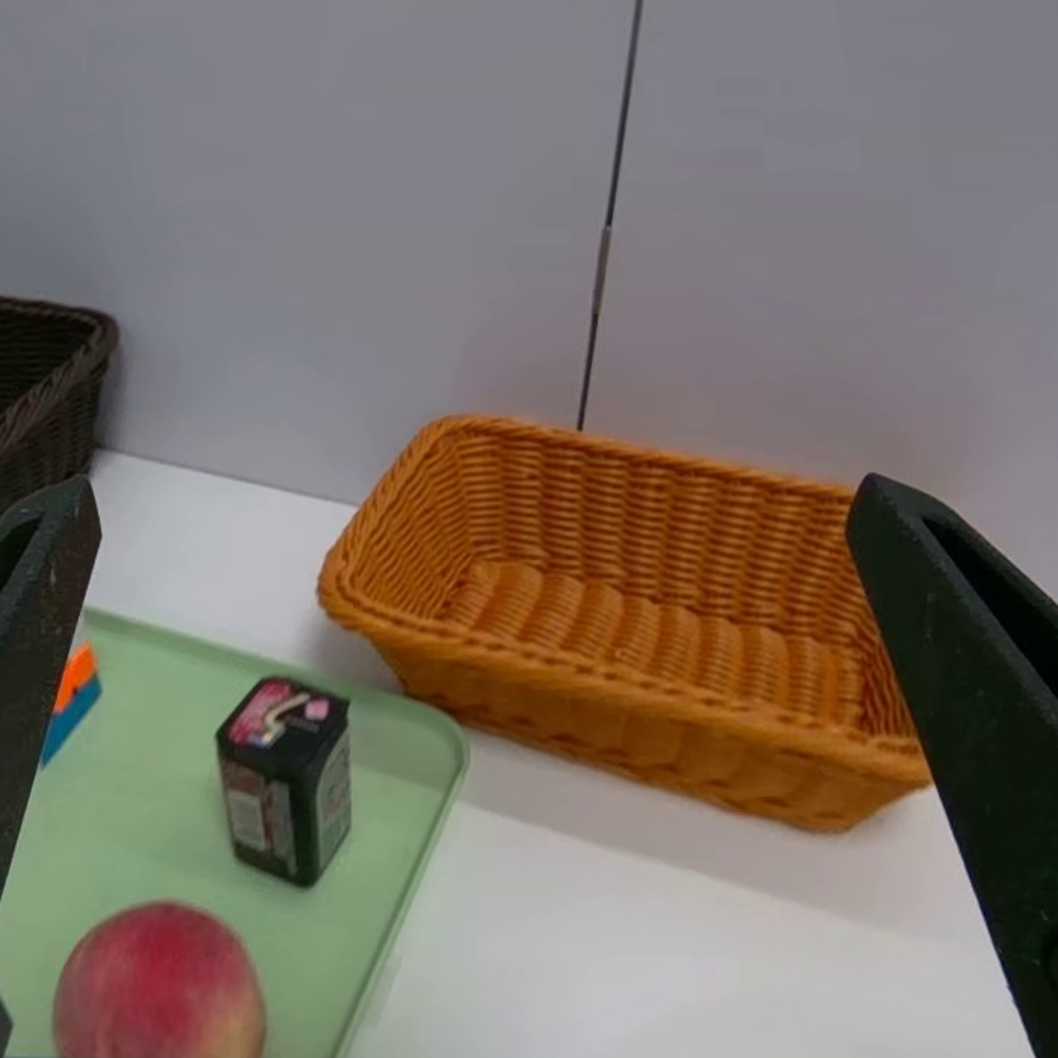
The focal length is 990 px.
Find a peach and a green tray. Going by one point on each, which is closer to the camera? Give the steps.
Peach: pixel (159, 998), depth ≈ 30.9 cm
Green tray: pixel (126, 839), depth ≈ 43.8 cm
Compare the depths: 30.9 < 43.8
Closer to the camera: peach
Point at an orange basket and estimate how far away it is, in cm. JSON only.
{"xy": [595, 586], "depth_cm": 56.3}
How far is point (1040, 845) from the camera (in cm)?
8.6
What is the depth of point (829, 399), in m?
0.490
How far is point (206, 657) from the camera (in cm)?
52.9
